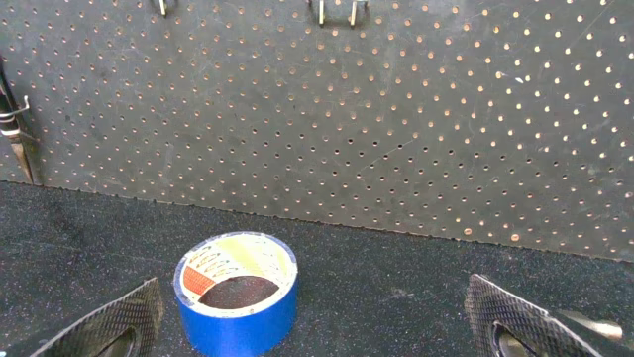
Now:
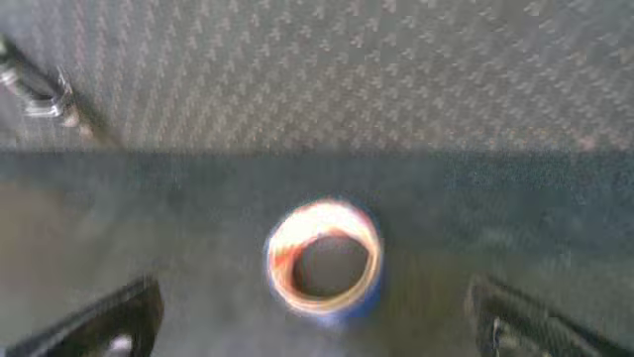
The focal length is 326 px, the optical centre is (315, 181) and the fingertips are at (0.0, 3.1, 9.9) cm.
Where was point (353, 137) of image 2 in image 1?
[285, 200]
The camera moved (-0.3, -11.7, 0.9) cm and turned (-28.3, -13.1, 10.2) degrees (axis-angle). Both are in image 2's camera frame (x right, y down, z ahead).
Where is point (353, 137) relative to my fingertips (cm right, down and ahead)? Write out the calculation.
Same point in image 1: (285, 200)
Lens distortion: small
With the camera's turn undone = (285, 200) rotated by (28.3, 13.1, -10.2) degrees = (350, 28)
Shift in y = 28 - 137 = -109 px
Pixels from centre = 28 - 181 = -153 px
Depth = (focal length · move down - pixels from centre · move ahead) / shift = (326 · (-11.7) - (-153) · 0.9) / (-109) = (-3814.2 - (-137.7)) / (-109) = -3676.5 / (-109) = 33.7 cm
Right of the camera = (x - centre x) · depth / focal length = (353 - 315) · 33.7 / 326 = 3.9 cm
Down from the camera = (y - centre y) · depth / focal length = (137 - 181) · 33.7 / 326 = -4.5 cm
Offset = (right, down, depth) - fingertips = (3.9, -4.5, 33.7) - (0.0, 3.1, 9.9) = (3.9, -7.6, 23.8) cm
Between the fingers? no
